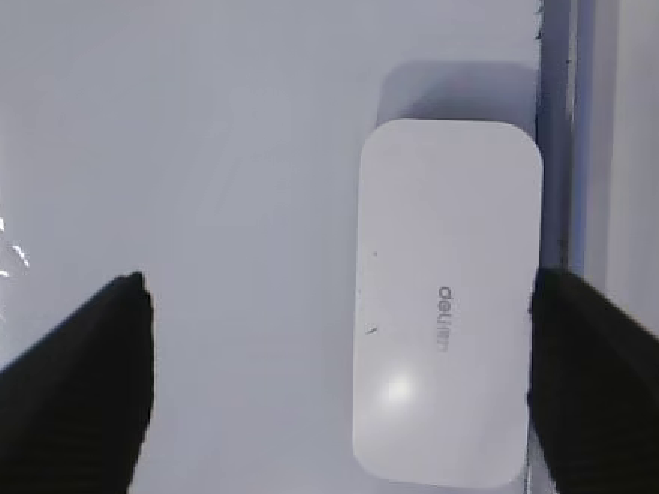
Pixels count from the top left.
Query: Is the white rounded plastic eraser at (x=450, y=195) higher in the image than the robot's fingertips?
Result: Yes.
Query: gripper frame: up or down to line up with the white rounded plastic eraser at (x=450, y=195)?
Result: Down.
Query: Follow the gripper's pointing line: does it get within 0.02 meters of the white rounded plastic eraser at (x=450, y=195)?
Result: No.
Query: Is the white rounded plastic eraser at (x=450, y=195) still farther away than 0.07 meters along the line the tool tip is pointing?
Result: Yes.
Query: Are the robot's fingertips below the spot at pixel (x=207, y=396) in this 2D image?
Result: No.
